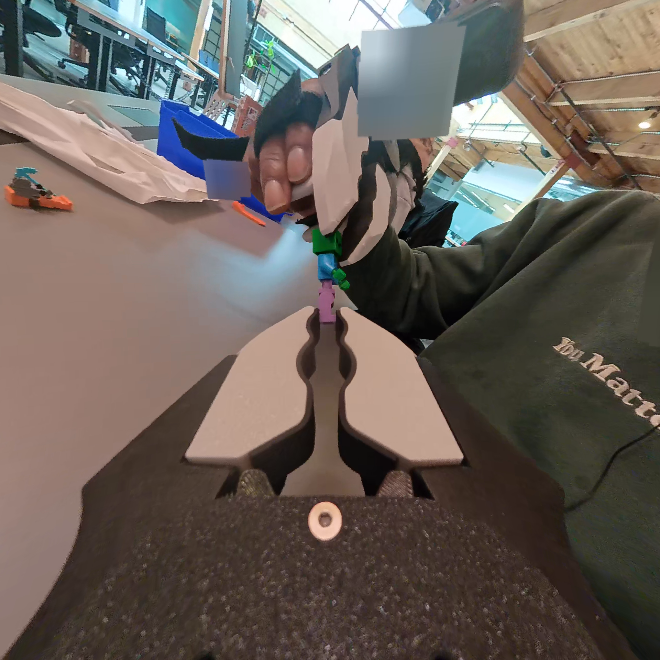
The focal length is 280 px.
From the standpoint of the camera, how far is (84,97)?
0.634 metres

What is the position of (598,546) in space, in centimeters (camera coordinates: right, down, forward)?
(18.7, 15.1, 19.3)

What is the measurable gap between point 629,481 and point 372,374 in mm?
249

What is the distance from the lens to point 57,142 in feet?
1.126

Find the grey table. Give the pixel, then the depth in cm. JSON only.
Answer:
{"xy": [107, 303], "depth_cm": 22.8}

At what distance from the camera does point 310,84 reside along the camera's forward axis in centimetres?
14.8

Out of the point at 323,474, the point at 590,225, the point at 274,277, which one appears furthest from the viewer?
the point at 274,277

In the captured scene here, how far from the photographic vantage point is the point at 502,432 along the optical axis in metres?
0.267

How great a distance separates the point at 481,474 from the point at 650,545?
0.237 meters

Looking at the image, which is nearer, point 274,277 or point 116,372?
point 116,372

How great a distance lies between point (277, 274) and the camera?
43.5cm

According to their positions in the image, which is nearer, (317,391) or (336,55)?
(336,55)

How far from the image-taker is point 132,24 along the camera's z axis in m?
2.844

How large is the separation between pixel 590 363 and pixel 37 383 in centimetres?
40.9

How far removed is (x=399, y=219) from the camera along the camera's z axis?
1.013 m

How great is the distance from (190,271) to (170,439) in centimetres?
29.8

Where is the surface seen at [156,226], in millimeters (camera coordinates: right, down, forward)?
(-222, -132, 354)

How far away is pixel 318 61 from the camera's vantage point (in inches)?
192.03
